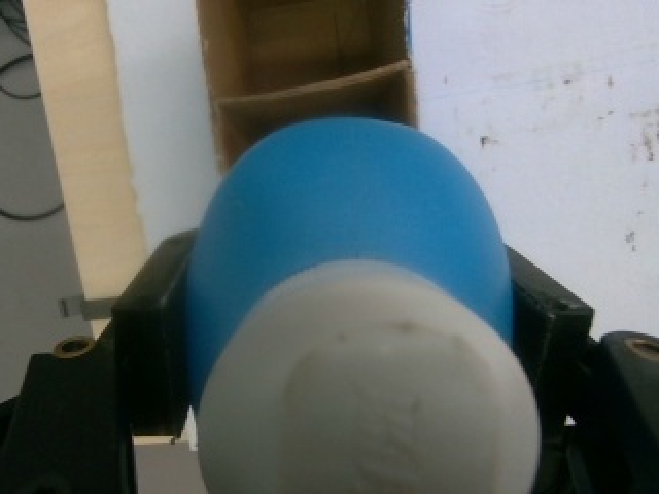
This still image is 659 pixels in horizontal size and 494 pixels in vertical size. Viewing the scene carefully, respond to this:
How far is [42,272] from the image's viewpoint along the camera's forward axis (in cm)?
90.9

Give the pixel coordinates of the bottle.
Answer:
(344, 219)

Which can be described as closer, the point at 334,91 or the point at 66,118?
the point at 334,91

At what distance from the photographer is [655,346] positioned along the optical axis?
80 mm

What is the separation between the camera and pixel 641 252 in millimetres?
390

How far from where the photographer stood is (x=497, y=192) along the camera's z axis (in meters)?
0.383

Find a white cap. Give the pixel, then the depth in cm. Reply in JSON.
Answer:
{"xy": [369, 394], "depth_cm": 5.5}

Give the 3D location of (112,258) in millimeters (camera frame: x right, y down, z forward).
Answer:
(-202, 11, 395)

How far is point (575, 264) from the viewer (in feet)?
1.287

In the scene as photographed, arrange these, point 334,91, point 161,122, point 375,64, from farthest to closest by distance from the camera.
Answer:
point 161,122
point 375,64
point 334,91

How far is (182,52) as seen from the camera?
36.4 cm

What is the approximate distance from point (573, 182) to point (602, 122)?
50 mm

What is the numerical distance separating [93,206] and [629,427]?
41.5 cm

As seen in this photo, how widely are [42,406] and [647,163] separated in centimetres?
44.3

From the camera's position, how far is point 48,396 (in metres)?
0.059

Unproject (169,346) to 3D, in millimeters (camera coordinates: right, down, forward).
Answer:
(-28, 17, 75)

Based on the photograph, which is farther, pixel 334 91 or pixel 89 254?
pixel 89 254

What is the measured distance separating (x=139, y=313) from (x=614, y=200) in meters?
0.410

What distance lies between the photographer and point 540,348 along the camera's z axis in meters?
0.082
